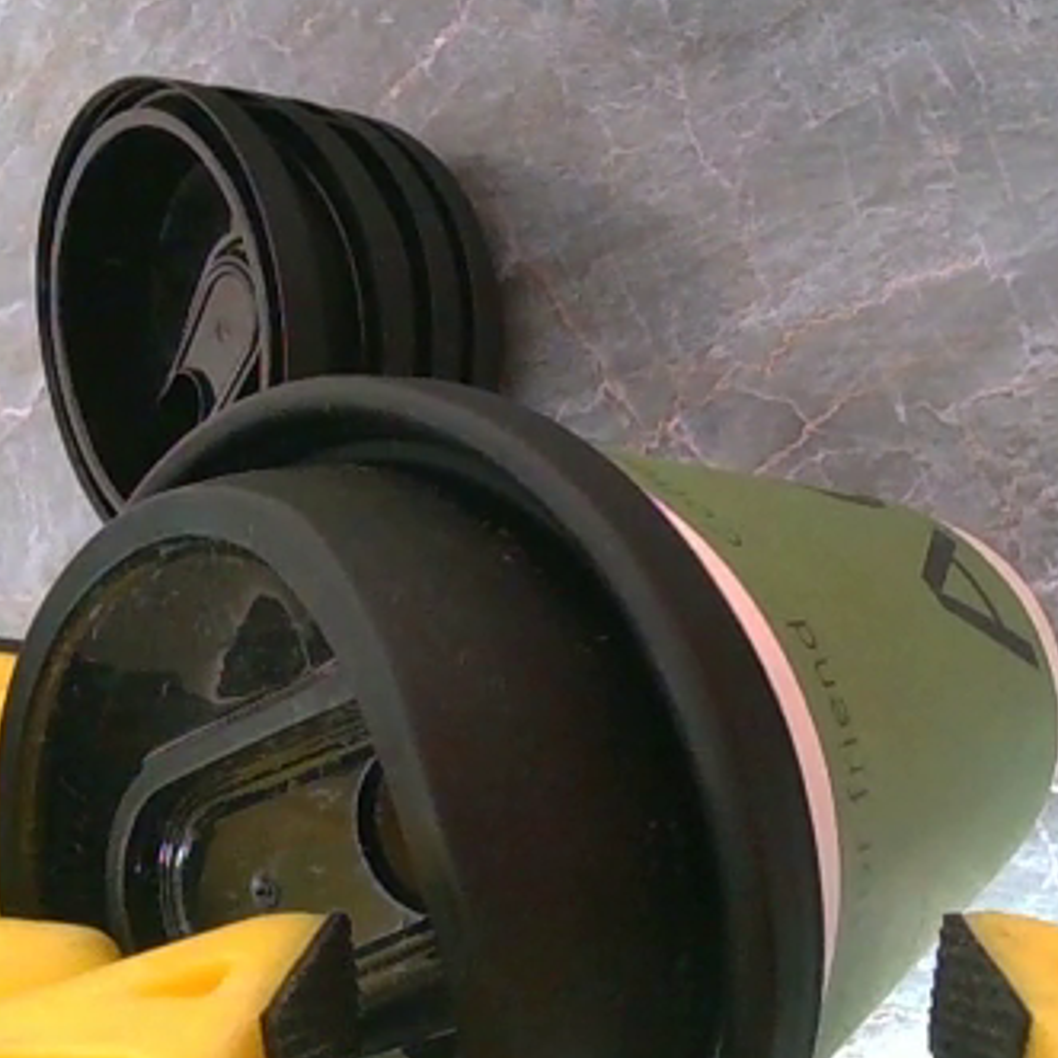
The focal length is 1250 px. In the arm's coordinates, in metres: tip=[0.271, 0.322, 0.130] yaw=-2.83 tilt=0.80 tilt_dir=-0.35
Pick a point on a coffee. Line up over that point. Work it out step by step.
Coffee: pixel (883, 704)
Going straight down, the gripper lands at: (644, 970)
Gap right in the picture ~ 0.002 m
Gap up in the picture ~ 0.015 m
Picture right, in the arm's axes = (cos(yaw), sin(yaw)) = (cos(-2.83), sin(-2.83)) = (-0.952, -0.307)
Picture up, in the arm's axes = (-sin(yaw), cos(yaw)) = (0.307, -0.952)
Move = gap right * picture right + gap up * picture up = 0.002 * (-0.952, -0.307) + 0.015 * (0.307, -0.952) = (0.003, -0.015) m
Goal = tip + move = (0.271, 0.322) + (0.003, -0.015) = (0.274, 0.307) m
Distance to move = sqrt(0.003**2 + (-0.015)**2) = 0.015 m
Lined up already (within 0.02 m)? 0.015 < 0.02, so yes
